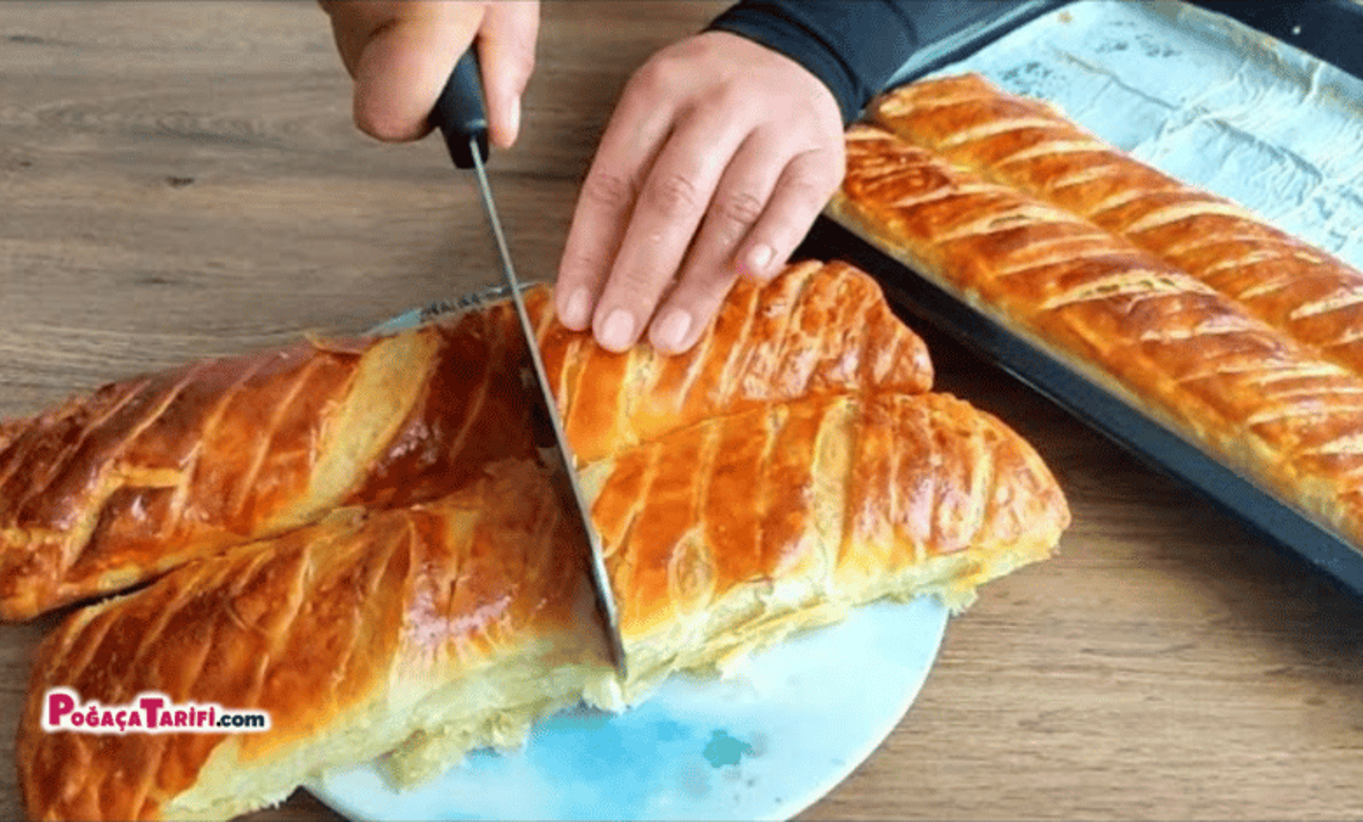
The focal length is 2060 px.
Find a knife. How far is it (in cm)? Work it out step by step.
Location: (472, 151)
Edge pixels: (451, 72), (624, 675)
Span in pixels = sqrt((624 - 451)^2 + (675 - 72)^2) = 627 px
True span ≈ 26.0 cm
Distance from the camera = focal length * true span / span in pixels = 2060 * 26.0 / 627 = 85.4 cm
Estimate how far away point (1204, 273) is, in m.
0.95
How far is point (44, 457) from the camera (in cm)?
85.4
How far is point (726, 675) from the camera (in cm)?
81.5
